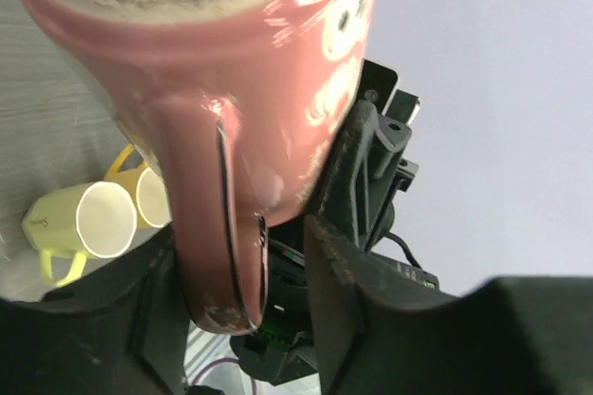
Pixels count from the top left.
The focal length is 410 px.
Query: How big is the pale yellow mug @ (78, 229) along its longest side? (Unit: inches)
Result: 4.6
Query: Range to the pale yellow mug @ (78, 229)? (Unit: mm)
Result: 403
